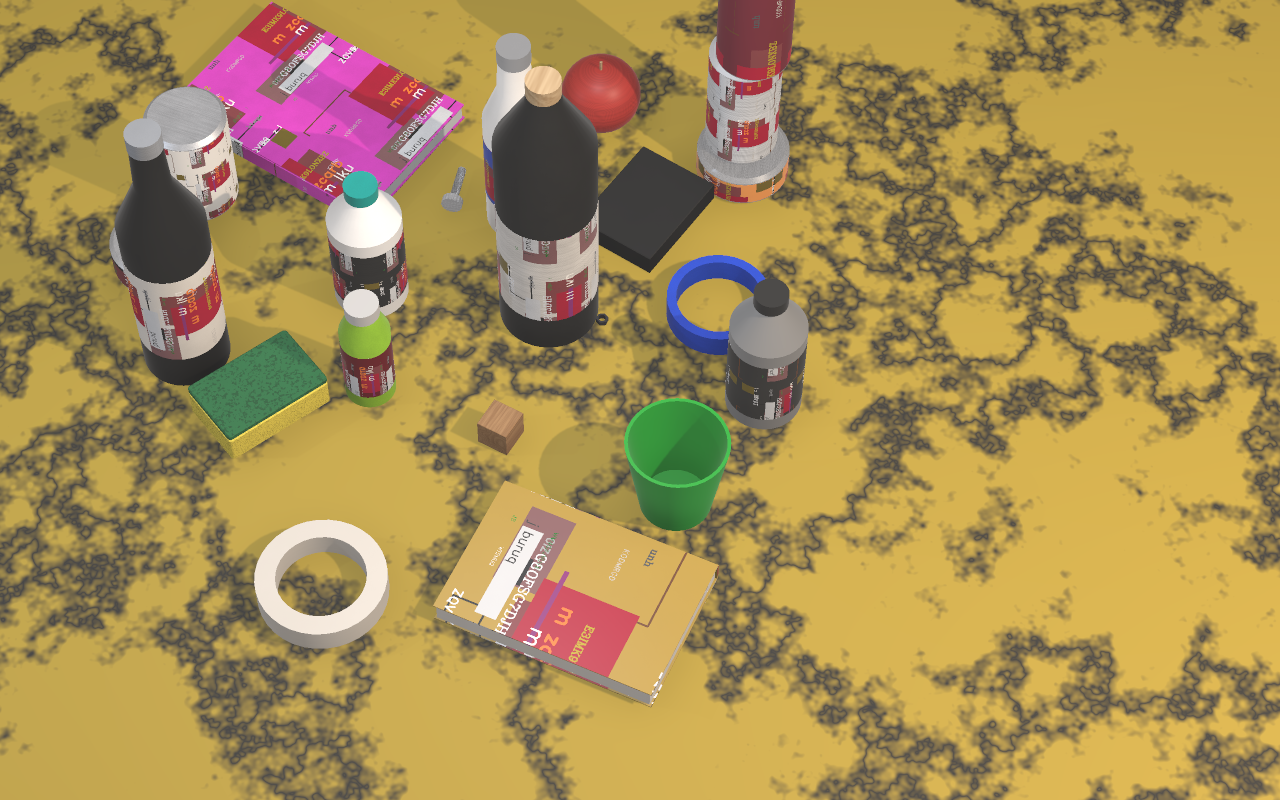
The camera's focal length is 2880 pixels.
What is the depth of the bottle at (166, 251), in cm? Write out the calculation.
Actual span ≈ 7.5 cm
Edge pixels: (122, 261), (211, 241)
Span in pixels = sqrt((211 - 122)^2 + (261 - 241)^2) = 91 px
Depth = focal length * actual span / span in pixels = 2880 * 7.5 / 91 = 237.4 cm
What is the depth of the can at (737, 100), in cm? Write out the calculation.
Actual span ≈ 6.4 cm
Edge pixels: (707, 98), (779, 104)
Span in pixels = sqrt((779 - 707)^2 + (104 - 98)^2) = 72 px
Depth = focal length * actual span / span in pixels = 2880 * 6.4 / 72 = 256.0 cm
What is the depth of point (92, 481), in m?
2.462
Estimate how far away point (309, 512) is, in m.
2.446
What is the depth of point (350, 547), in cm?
240.4
